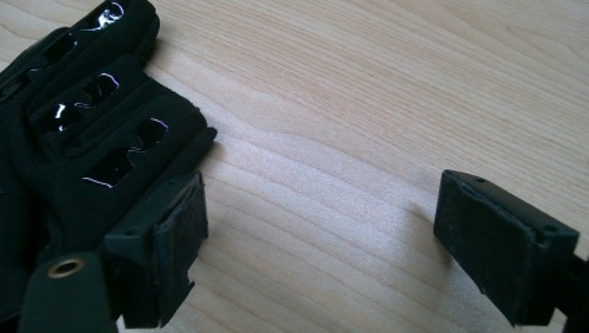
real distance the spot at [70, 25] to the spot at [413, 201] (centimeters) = 18.1
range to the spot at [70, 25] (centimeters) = 15.1
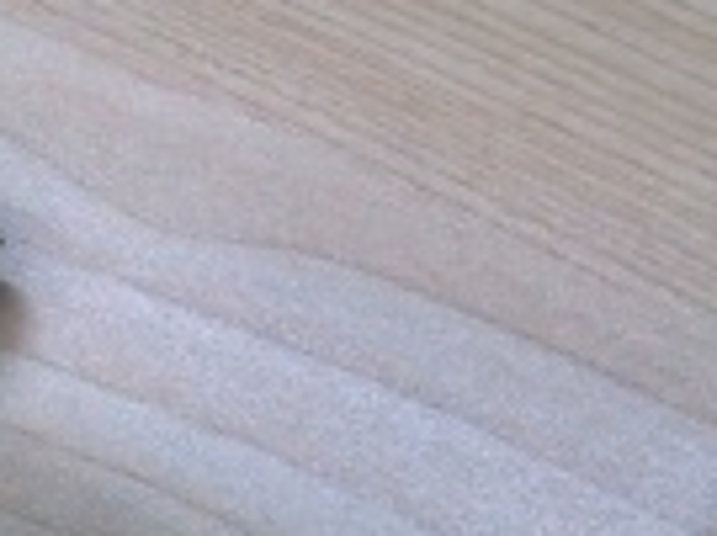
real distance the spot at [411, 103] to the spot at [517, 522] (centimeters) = 5.1
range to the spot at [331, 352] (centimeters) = 11.6
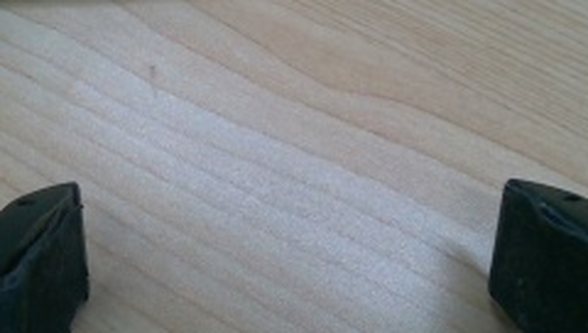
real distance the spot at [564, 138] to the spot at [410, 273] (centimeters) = 5.1
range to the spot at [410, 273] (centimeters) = 10.7
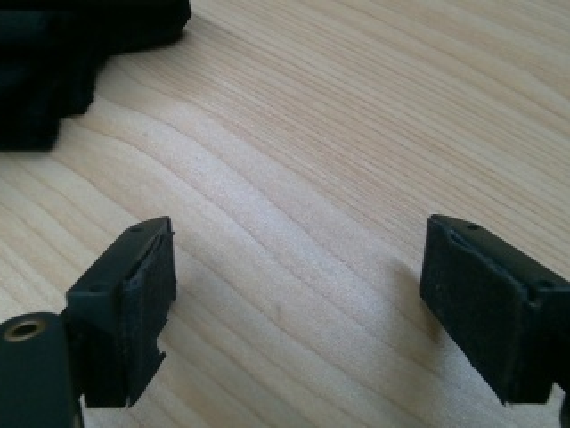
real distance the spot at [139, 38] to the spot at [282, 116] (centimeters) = 6.7
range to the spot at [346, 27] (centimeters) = 16.5
